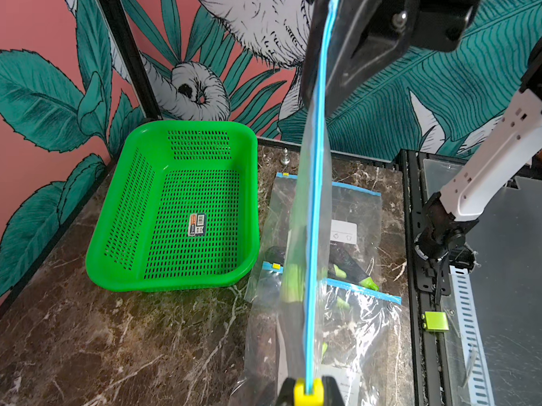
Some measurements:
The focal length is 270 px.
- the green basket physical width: 26.2 centimetres
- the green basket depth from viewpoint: 65.7 centimetres
